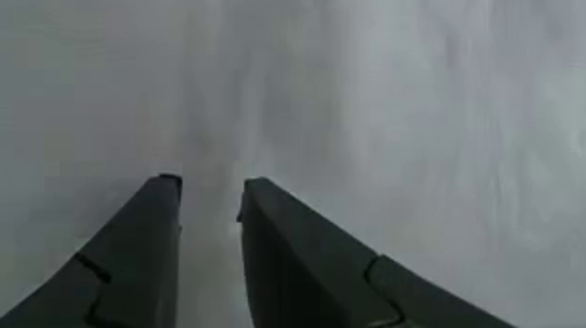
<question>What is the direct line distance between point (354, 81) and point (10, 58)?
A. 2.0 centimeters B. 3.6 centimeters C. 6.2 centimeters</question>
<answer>C.</answer>
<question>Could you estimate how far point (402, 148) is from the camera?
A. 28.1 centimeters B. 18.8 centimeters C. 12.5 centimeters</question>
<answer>C.</answer>
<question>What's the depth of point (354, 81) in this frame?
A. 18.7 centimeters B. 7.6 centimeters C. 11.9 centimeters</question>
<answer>C.</answer>
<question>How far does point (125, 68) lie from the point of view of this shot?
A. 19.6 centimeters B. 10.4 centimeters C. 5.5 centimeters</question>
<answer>B.</answer>
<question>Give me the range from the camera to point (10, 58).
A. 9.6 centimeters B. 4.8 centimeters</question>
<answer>A.</answer>
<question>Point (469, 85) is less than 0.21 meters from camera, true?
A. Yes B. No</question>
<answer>A.</answer>
